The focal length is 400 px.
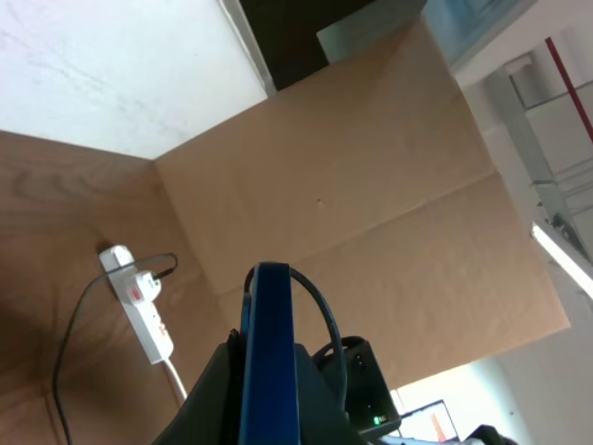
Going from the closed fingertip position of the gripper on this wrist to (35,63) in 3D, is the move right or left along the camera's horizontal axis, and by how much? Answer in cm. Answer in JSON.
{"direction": "left", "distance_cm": 29.5}

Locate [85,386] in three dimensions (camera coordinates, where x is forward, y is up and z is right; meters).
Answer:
(0.491, -0.210, -0.270)

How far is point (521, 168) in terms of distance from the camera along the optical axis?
3.328 m

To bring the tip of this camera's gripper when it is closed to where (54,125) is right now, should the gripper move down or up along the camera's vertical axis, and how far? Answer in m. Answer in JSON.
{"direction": "up", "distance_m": 0.189}

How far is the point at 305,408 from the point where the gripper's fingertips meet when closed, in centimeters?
3.3

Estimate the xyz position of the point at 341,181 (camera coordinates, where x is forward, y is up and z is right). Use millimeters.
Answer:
(1006, 102, 109)

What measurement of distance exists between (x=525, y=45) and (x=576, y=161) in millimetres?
856

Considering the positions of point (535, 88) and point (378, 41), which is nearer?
point (378, 41)

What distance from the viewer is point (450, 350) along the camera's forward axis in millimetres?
1004

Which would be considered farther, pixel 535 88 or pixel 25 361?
pixel 535 88

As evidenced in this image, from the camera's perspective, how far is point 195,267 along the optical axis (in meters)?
1.034

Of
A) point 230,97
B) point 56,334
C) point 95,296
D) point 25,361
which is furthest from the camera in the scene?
point 230,97

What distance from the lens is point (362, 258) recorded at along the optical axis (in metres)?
1.018

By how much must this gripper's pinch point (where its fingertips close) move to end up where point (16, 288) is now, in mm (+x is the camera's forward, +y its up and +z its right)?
(357, -45, -326)

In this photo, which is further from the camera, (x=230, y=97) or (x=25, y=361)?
(x=230, y=97)

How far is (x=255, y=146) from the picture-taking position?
102.4 cm

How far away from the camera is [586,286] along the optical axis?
103.50 inches

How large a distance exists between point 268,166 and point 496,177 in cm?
53.6

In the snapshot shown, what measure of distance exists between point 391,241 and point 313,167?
264mm

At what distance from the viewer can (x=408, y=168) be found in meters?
0.983

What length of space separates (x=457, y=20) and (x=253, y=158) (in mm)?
2292

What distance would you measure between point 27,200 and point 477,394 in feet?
11.944

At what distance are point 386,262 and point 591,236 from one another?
2577mm

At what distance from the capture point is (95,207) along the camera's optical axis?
70.0cm

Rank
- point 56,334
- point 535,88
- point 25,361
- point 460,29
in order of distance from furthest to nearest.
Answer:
1. point 535,88
2. point 460,29
3. point 56,334
4. point 25,361

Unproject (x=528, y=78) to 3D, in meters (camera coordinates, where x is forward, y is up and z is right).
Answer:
(2.925, 1.010, 1.617)

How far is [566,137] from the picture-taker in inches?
111.13
